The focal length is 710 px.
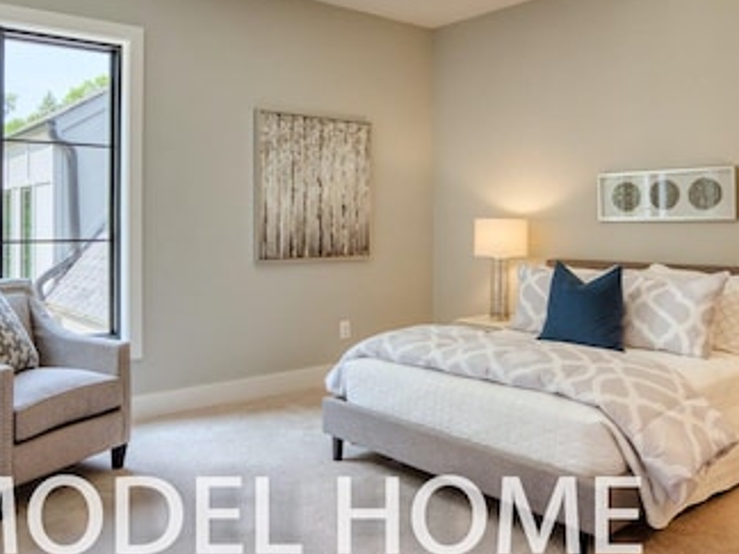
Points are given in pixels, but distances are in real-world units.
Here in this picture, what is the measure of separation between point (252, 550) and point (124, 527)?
1.70 ft

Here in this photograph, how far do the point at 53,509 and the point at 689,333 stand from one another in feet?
9.66

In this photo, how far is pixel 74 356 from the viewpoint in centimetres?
327

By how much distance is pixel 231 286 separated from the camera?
4488 mm

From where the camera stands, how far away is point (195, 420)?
13.3 feet

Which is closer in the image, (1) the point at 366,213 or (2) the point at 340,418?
(2) the point at 340,418

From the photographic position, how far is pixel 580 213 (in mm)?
4804

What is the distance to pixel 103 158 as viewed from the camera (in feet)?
13.1

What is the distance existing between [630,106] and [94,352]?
3.45m

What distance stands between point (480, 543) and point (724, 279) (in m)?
1.95

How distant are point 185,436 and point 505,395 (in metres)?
1.76

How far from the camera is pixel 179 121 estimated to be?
13.6 ft

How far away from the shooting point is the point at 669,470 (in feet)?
8.49

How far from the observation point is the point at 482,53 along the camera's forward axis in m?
5.28

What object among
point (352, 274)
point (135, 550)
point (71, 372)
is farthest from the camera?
point (352, 274)

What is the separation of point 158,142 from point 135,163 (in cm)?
20

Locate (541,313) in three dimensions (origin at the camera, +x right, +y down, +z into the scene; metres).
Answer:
(0.95, 0.19, 4.21)

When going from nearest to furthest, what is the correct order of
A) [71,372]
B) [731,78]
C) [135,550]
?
[135,550] < [71,372] < [731,78]

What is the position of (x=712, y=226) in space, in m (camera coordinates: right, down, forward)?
(1.90, -0.30, 4.25)

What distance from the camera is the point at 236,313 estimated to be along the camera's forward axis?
4.53m

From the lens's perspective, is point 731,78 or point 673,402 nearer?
point 673,402

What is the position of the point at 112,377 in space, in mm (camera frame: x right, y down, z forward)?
(-1164, 452, 3145)

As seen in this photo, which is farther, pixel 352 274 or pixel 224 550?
pixel 352 274
